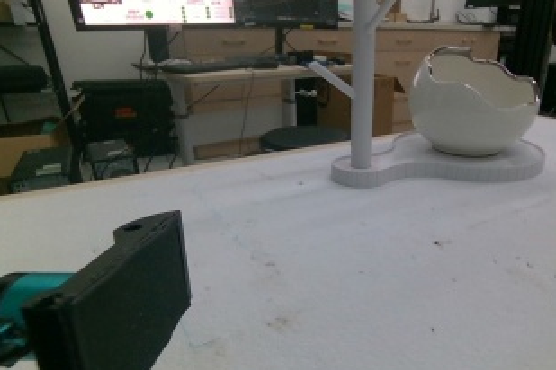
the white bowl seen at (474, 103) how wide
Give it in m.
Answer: 0.121 m wide.
